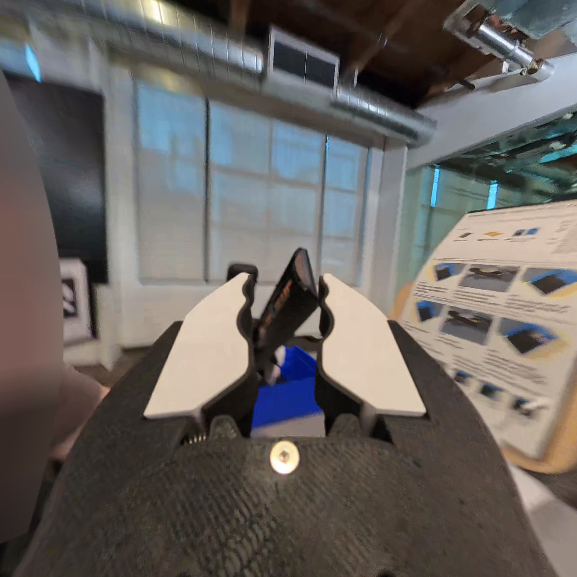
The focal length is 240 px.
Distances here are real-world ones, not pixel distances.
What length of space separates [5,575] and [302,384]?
18.68 inches

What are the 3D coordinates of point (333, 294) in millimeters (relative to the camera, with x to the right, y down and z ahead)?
(20, 2, 108)

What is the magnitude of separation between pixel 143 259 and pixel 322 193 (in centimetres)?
241.9

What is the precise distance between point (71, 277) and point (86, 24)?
7.280 feet

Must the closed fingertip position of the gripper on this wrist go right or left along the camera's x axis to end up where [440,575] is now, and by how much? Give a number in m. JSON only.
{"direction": "right", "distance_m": 0.024}

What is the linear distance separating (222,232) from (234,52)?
1.635 m

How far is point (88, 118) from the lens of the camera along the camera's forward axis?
1182 millimetres

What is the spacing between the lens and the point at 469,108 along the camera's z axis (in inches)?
101.14

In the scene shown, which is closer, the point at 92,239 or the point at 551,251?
the point at 551,251

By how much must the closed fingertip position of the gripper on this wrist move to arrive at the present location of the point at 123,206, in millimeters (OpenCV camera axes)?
(-1698, -843, 2346)

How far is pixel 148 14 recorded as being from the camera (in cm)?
177.9

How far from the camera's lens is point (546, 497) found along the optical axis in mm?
407

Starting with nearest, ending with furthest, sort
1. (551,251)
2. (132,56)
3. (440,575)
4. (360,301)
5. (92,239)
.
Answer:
(440,575) → (360,301) → (551,251) → (92,239) → (132,56)

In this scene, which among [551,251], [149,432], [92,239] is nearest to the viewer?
[149,432]

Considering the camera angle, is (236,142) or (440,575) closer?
(440,575)

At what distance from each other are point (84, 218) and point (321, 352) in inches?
63.21

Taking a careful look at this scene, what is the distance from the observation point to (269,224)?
124.63 inches

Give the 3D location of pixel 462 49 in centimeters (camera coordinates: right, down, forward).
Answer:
(186.2, -255.6, 258.8)

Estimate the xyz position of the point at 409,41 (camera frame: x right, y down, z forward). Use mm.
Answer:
(1267, -2590, 2543)

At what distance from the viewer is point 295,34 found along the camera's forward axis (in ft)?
8.371

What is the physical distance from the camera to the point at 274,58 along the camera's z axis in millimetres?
2035

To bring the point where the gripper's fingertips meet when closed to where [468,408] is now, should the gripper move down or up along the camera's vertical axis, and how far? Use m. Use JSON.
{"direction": "down", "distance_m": 0.038}

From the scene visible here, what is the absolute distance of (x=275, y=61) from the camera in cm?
204.3

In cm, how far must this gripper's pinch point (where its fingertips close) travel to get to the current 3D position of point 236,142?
329.2

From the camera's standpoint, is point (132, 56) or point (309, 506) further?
point (132, 56)

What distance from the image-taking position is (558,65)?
1.954 meters

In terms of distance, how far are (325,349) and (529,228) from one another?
58.0 cm
